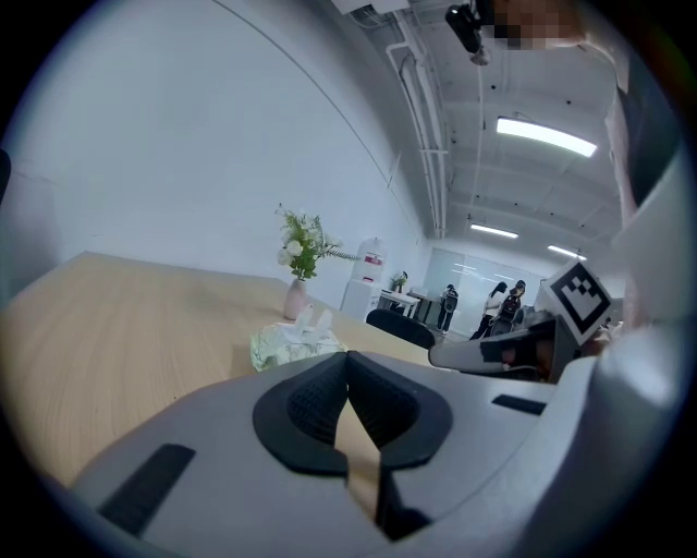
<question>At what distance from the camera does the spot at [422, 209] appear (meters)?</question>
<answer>About 3.47 meters.</answer>
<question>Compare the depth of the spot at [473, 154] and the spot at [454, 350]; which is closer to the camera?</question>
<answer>The spot at [454, 350].</answer>
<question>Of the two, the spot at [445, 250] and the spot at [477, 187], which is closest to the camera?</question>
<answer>Should be the spot at [477, 187].</answer>
